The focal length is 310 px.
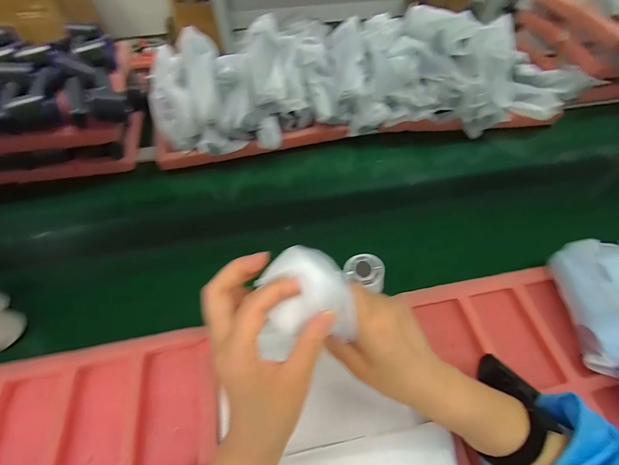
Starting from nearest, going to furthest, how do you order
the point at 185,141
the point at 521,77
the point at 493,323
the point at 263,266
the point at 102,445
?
1. the point at 263,266
2. the point at 102,445
3. the point at 493,323
4. the point at 185,141
5. the point at 521,77

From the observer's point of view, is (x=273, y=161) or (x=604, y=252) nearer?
(x=604, y=252)

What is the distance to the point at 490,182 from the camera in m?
0.848

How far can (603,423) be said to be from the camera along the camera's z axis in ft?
0.894

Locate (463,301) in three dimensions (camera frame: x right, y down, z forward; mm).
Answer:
(228, 101, 446)

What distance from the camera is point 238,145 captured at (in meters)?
0.647

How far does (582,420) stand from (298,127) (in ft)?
2.123

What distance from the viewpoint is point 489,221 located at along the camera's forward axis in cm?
88.3

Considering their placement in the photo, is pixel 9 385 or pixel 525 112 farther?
pixel 525 112

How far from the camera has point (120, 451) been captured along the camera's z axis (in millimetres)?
350

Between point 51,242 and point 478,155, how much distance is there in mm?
1084

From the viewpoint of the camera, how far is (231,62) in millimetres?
712

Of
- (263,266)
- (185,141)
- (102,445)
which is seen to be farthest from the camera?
(185,141)

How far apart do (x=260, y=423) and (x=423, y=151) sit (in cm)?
76.4

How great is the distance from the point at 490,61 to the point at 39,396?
961 millimetres

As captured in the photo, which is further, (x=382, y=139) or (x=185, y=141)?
(x=382, y=139)

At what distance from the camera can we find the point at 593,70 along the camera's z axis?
2.436 ft

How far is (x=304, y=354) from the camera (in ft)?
0.726

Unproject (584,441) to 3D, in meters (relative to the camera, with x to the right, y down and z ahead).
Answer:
(0.247, 0.187, 0.261)

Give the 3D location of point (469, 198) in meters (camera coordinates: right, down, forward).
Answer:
(0.472, -0.098, 0.899)

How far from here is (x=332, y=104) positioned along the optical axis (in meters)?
0.683

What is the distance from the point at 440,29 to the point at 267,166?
1.508ft

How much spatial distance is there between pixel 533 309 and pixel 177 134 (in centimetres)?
70.7
